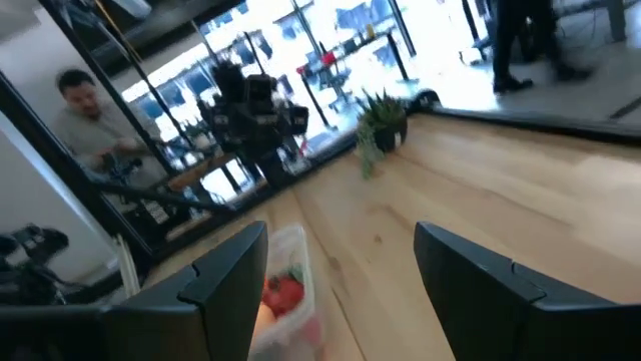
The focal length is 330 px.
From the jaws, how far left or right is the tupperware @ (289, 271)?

left 1.8 in

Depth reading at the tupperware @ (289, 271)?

15.5 in

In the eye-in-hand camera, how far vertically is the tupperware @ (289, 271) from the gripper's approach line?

down 7.2 in

